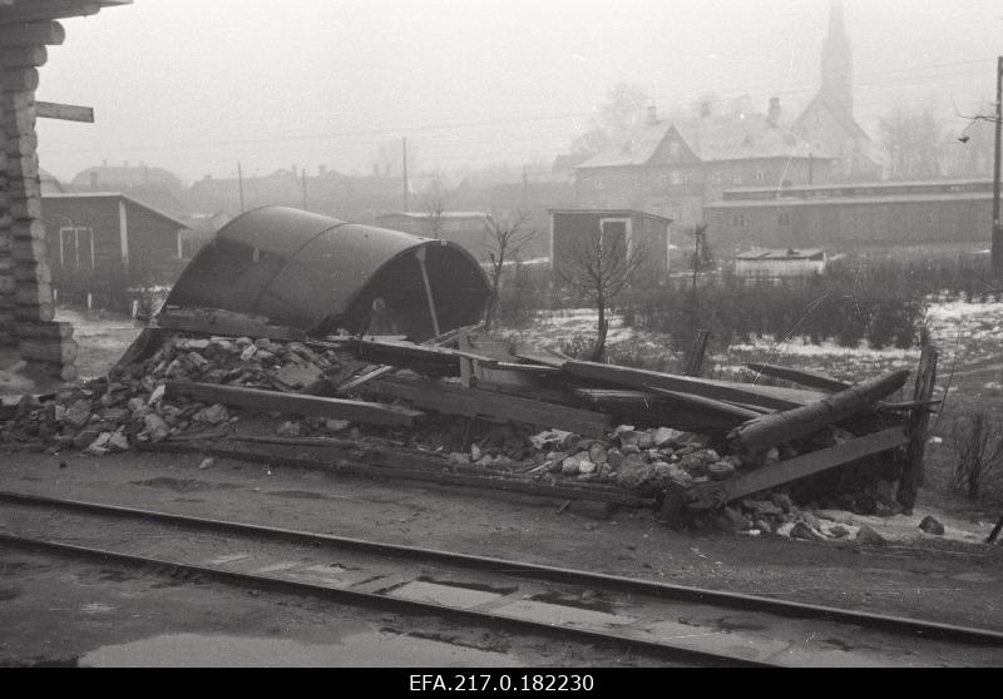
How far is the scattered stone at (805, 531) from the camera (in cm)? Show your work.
Opposite edges: (788, 532), (821, 536)
True span ≈ 26.8 cm
Apparent span = √((821 - 788)² + (536 - 532)²) = 33 px
Focal length ≈ 1040 px
Distance from the camera = focal length · true span / apparent span = 1040 · 26.8 / 33 = 844.6 cm
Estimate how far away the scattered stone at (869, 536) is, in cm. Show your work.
Opposite edges: (854, 540), (887, 541)
True span ≈ 25.8 cm
Apparent span = √((887 - 854)² + (541 - 540)²) = 33 px
Distance from the camera = focal length · true span / apparent span = 1040 · 25.8 / 33 = 813.1 cm
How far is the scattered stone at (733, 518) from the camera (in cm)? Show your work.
Opposite edges: (717, 513), (748, 530)
True span ≈ 28.8 cm
Apparent span = √((748 - 717)² + (530 - 513)²) = 35 px
Distance from the camera = focal length · true span / apparent span = 1040 · 28.8 / 35 = 855.8 cm
